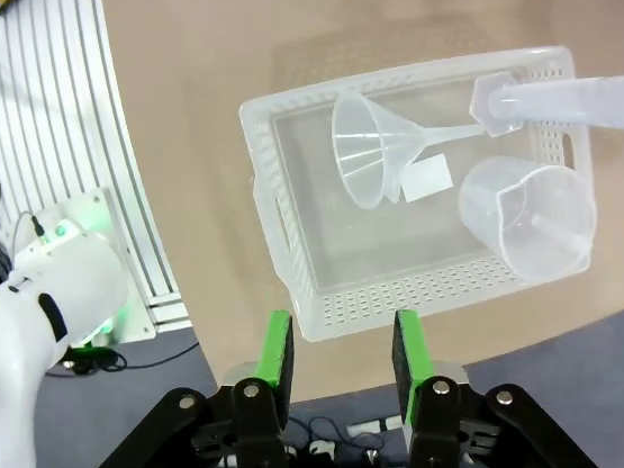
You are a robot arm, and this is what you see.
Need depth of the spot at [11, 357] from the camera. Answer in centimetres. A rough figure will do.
32
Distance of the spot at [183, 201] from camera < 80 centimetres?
yes
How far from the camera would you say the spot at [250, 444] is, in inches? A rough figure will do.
3
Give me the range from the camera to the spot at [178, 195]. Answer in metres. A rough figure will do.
0.40
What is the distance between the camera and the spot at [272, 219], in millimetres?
329
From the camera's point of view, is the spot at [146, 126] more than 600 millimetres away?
no
